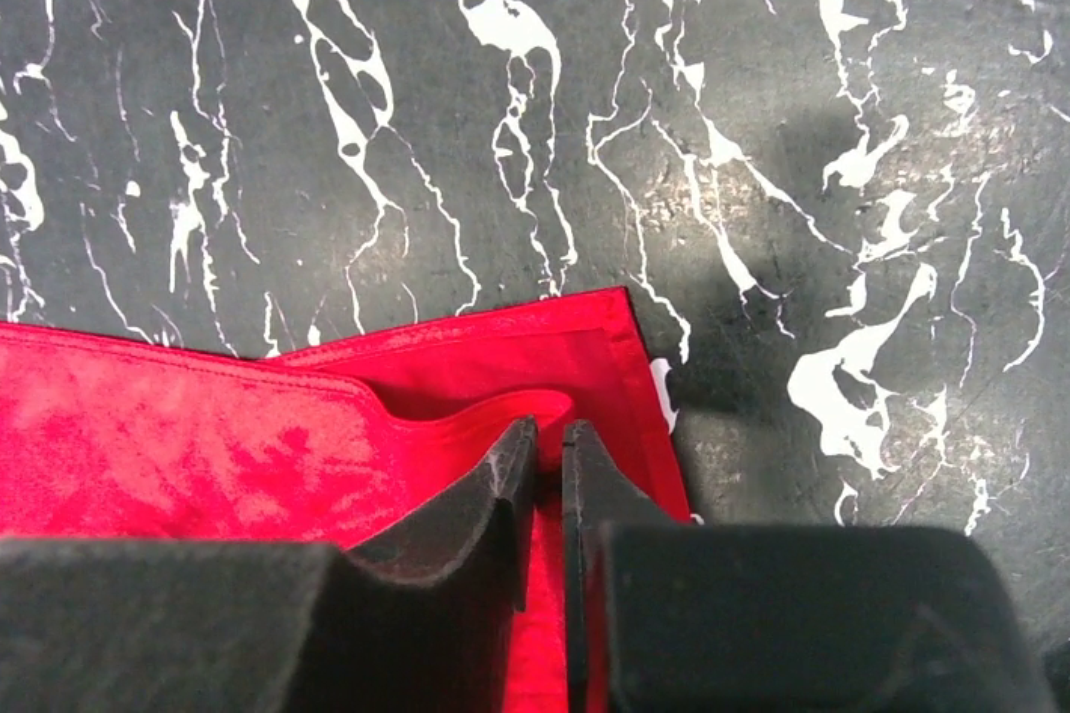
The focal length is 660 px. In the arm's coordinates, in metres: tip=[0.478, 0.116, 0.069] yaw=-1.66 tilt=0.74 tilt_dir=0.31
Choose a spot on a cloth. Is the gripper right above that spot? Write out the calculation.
Cloth: at (116, 437)
Where the gripper would land: (608, 384)
Gap right in the image ~ -0.213 m
Gap up in the image ~ -0.039 m
Image right, in the arm's axes = (cos(yaw), sin(yaw)) = (cos(-1.66), sin(-1.66)) = (-0.089, -0.996)
Image up, in the arm's axes = (-sin(yaw), cos(yaw)) = (0.996, -0.089)
Move = gap right * image right + gap up * image up = -0.213 * (-0.089, -0.996) + (-0.039) * (0.996, -0.089) = (-0.020, 0.216) m
Goal = tip + move = (0.478, 0.116) + (-0.020, 0.216) = (0.458, 0.332) m
Length of the move = sqrt((-0.020)**2 + 0.216**2) = 0.217 m
Lined up (within 0.02 m)? 0.217 >= 0.02, so no
